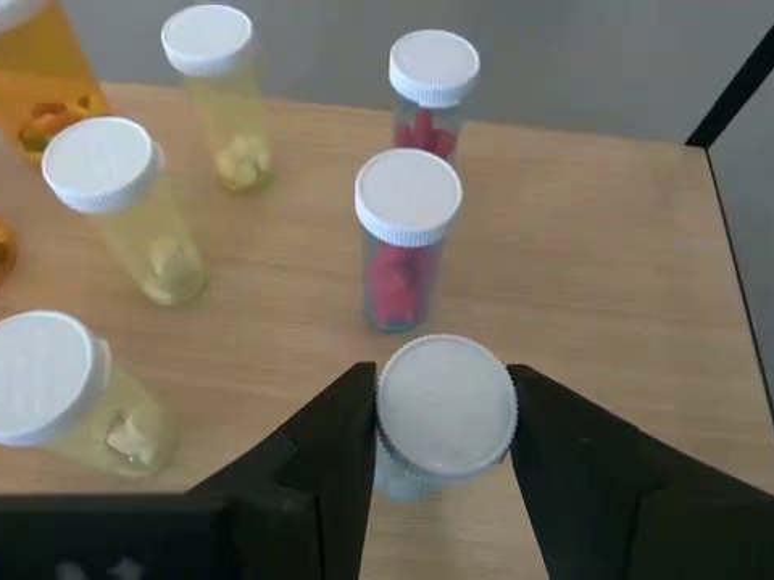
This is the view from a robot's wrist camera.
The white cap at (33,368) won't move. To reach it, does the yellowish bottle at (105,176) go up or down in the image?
down
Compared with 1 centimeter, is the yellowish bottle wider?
yes
